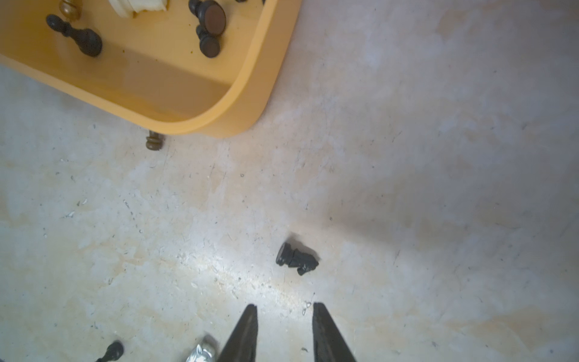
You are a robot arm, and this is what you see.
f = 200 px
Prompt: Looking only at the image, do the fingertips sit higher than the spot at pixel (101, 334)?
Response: Yes.

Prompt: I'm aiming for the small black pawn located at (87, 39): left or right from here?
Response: Left.

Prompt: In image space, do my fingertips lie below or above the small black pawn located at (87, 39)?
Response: Below.

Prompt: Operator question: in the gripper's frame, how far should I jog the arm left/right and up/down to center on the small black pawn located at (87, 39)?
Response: Left 177 mm, then up 119 mm.

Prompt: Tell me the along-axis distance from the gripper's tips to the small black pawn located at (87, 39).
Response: 151 mm.

